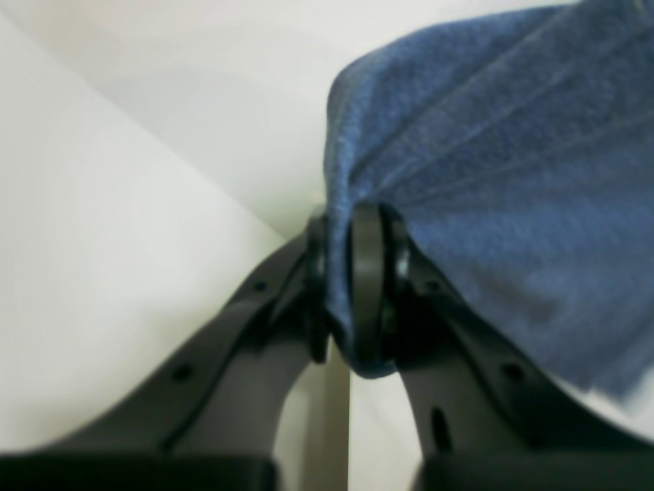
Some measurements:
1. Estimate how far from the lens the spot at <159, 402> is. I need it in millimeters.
58 millimeters
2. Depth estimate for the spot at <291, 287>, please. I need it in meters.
0.087 meters
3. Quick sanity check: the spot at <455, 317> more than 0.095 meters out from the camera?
no
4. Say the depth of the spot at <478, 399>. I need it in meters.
0.060 meters
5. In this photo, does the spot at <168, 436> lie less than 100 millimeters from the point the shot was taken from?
yes
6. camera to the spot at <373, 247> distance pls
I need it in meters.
0.091 meters
